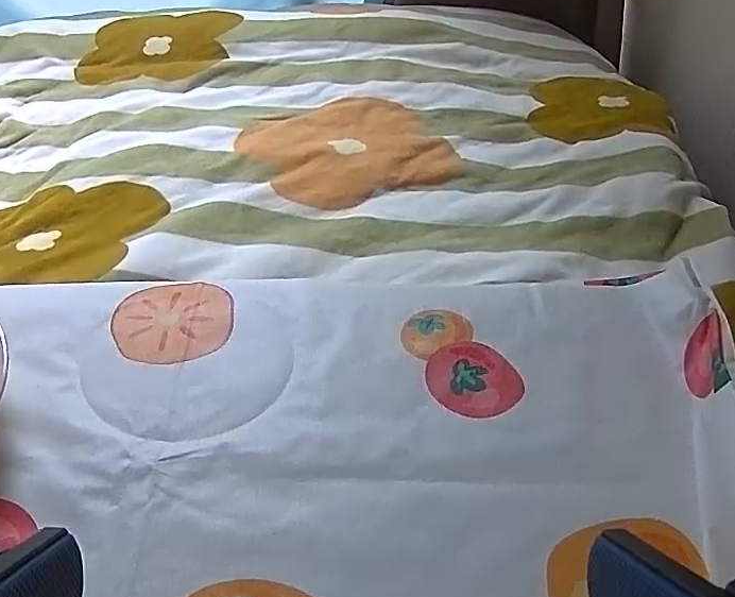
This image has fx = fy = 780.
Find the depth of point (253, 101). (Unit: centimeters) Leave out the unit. 113.3
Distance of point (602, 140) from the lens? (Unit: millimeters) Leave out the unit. 1044
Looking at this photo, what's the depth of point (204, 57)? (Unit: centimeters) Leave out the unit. 123.4
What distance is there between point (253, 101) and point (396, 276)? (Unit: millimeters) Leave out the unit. 438
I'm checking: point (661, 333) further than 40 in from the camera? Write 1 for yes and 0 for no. 0
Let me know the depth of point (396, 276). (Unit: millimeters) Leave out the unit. 847
